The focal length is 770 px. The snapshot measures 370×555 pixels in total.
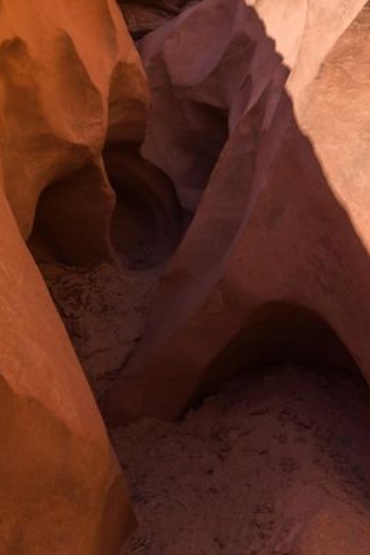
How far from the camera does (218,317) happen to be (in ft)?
10.9

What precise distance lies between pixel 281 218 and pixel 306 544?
1.18 meters

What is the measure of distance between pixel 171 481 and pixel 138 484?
0.47ft

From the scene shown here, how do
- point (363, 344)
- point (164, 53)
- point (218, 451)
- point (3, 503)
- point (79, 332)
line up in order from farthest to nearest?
point (164, 53) → point (79, 332) → point (218, 451) → point (363, 344) → point (3, 503)

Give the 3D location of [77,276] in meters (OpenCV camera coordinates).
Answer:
(-0.64, -0.01, 4.58)

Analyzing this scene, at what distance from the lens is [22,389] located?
2.29 meters

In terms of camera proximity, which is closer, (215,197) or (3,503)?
(3,503)

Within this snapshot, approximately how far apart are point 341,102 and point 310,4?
63 centimetres

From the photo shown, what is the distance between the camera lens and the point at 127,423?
11.8 ft

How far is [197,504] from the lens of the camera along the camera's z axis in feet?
10.0

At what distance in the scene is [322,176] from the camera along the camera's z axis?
286cm

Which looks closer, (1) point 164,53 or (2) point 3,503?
(2) point 3,503

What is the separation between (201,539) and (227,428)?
615 millimetres

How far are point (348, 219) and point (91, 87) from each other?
5.44 ft

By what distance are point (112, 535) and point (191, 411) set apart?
0.93 meters

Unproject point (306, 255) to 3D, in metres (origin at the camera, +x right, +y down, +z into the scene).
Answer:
(0.46, -0.09, 2.96)

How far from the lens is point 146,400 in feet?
11.8

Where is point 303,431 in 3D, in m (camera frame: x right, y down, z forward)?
(0.46, 0.60, 3.15)

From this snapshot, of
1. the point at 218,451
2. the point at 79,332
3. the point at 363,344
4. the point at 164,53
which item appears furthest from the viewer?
the point at 164,53

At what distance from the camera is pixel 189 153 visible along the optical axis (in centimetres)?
498

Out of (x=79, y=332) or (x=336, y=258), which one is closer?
(x=336, y=258)

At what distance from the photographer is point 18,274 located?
8.31 ft

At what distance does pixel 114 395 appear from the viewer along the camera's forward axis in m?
3.66
